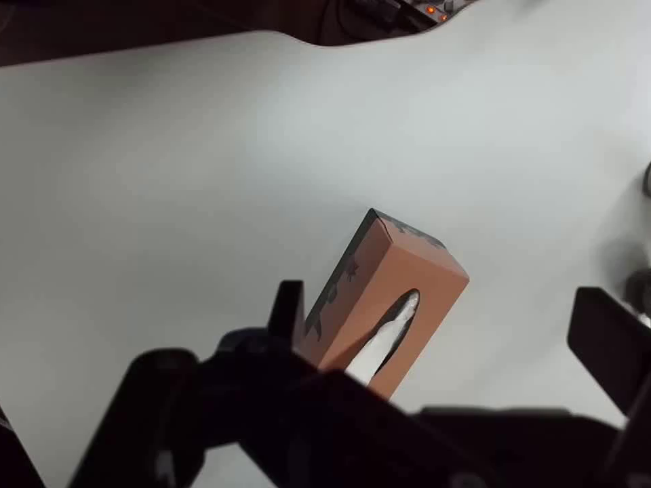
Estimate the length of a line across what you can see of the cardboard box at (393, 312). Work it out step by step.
True span ~ 15.7 cm
Edges: (331, 275), (431, 335)
Span in pixels = sqrt((431 - 331)**2 + (335 - 275)**2) = 117 px
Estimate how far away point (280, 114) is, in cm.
60.8
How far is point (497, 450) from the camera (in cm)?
8.6
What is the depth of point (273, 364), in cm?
10.9
